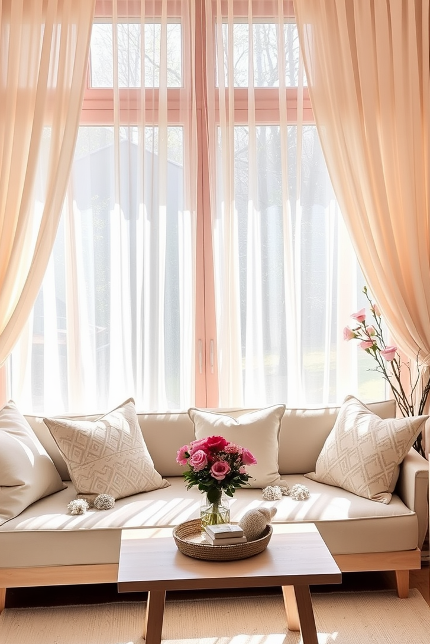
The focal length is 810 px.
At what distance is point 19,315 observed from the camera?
12.9 ft

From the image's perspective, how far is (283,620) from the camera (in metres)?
3.32

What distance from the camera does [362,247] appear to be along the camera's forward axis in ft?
13.3

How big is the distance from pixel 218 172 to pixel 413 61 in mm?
1100

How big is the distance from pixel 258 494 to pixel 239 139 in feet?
5.80

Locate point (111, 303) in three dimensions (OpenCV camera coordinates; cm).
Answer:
(-52, -9, 410)

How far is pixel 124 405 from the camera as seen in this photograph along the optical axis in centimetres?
392

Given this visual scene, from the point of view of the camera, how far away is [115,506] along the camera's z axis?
3.59m

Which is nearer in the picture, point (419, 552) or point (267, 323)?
point (419, 552)

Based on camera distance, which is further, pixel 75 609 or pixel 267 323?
pixel 267 323

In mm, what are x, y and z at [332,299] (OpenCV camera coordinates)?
(610, -118, 4219)

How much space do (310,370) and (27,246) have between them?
5.15 ft

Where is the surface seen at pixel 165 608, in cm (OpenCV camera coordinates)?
(-21, 123, 347)

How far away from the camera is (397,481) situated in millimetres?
3754

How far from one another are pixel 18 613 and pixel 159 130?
2.34 meters

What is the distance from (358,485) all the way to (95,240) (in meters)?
1.75

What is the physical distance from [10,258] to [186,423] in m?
1.17

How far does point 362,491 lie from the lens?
365 centimetres

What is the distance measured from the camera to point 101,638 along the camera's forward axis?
125 inches

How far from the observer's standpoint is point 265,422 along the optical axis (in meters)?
3.84
